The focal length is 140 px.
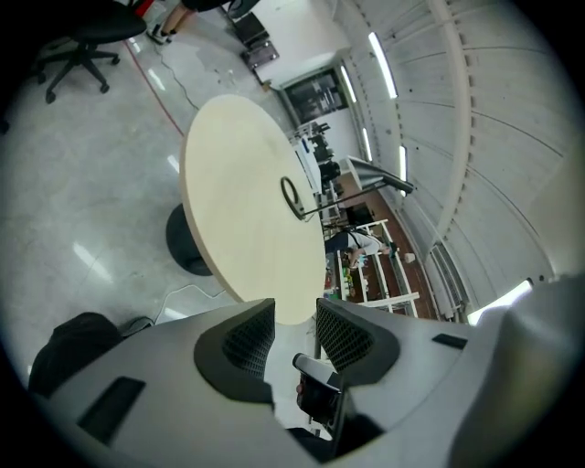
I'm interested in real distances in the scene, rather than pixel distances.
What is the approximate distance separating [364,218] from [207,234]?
4297 mm

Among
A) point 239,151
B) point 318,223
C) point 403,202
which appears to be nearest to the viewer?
point 239,151

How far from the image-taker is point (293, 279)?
43.3 centimetres

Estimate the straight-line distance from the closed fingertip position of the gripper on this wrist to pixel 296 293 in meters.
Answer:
0.34

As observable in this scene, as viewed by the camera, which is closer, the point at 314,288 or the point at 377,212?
the point at 314,288

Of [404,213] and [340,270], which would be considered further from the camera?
[404,213]

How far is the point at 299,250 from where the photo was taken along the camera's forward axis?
0.53 meters

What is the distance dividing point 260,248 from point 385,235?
3685 mm

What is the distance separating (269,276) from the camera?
1.049 feet

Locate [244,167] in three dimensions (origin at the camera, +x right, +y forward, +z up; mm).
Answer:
(-126, 327, 168)

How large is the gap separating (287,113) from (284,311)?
7.02 metres

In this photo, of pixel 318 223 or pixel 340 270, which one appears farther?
pixel 340 270

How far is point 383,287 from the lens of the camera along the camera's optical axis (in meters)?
2.29

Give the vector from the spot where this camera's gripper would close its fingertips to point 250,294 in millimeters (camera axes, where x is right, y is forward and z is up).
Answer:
(-91, 142, -69)

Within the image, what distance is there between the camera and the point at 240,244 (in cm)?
26.3

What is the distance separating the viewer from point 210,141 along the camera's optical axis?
23.0cm

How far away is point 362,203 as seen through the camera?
4.23 meters

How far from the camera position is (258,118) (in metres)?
0.47

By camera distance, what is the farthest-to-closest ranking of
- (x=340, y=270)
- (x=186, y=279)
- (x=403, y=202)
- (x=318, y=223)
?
(x=403, y=202) > (x=340, y=270) > (x=318, y=223) > (x=186, y=279)

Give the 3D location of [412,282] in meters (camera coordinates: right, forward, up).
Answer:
(2.748, 2.492, -1.160)

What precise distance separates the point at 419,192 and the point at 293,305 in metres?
3.87

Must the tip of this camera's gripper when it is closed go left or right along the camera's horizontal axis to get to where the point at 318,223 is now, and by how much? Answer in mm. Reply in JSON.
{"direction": "right", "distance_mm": 178}

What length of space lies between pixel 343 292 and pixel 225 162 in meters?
3.11

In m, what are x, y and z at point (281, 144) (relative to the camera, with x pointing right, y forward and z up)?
(-0.061, 0.674, 0.477)

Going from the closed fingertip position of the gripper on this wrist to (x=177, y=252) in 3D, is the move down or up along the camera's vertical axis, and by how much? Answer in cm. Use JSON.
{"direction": "down", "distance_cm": 7.0}

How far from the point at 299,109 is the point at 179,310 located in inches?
283.53

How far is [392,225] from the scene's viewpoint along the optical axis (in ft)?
11.97
